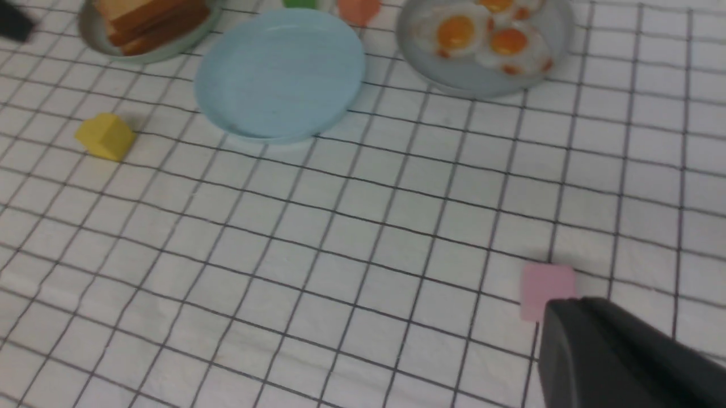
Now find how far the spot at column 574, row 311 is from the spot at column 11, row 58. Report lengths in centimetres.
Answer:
approx 78.5 centimetres
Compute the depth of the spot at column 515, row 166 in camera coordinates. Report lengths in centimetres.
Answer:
Looks like 47.8 centimetres.
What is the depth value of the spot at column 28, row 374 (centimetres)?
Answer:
It's about 44.0 centimetres away.
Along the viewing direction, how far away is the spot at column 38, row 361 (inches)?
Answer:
17.5 inches or so.
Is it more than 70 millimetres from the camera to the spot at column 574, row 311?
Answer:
Yep
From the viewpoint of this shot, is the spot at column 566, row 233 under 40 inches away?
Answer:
Yep
